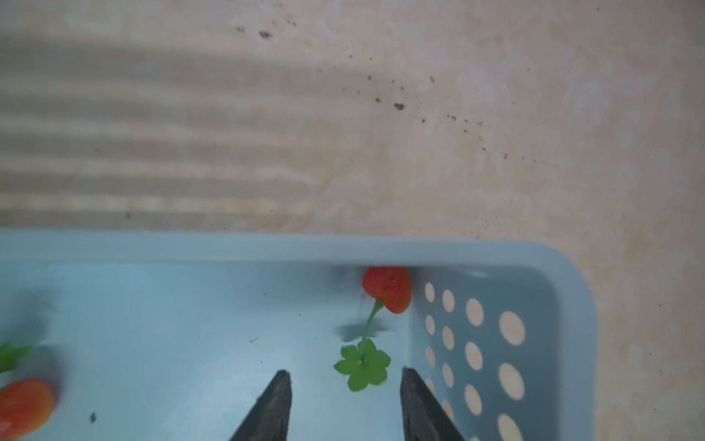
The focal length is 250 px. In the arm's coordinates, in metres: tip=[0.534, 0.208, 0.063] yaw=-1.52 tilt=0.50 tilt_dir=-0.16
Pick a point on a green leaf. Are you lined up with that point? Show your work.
Green leaf: at (349, 351)
Going straight down, the gripper lands at: (342, 336)
Offset right in the image ≈ 0.003 m
Offset up in the image ≈ -0.006 m
Image right, in the arm's axes = (cos(yaw), sin(yaw)) = (cos(-1.52), sin(-1.52)) = (0.051, -0.999)
Image up, in the arm's axes = (-sin(yaw), cos(yaw)) = (0.999, 0.051)
Move = offset right × image right + offset up × image up = 0.003 × (0.051, -0.999) + (-0.006) × (0.999, 0.051) = (-0.006, -0.003) m
Target = tip + move = (0.534, 0.208) + (-0.006, -0.003) = (0.528, 0.205) m
Distance to move = √((-0.006)² + (-0.003)²) = 0.007 m
Lined up (within 0.02 m)? 0.007 < 0.02, so yes
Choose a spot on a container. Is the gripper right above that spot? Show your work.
Container: at (165, 322)
Going straight down, the gripper lands at: (342, 336)
Offset right in the image ≈ -0.086 m
Offset up in the image ≈ 0.008 m
Image right, in the arm's axes = (cos(yaw), sin(yaw)) = (cos(-1.52), sin(-1.52)) = (0.051, -0.999)
Image up, in the arm's axes = (-sin(yaw), cos(yaw)) = (0.999, 0.051)
Move = offset right × image right + offset up × image up = -0.086 × (0.051, -0.999) + 0.008 × (0.999, 0.051) = (0.004, 0.086) m
Target = tip + move = (0.534, 0.208) + (0.004, 0.086) = (0.538, 0.294) m
Distance to move = √(0.004² + 0.086²) = 0.086 m
Lined up (within 0.02 m)? 0.086 ≥ 0.02, so no
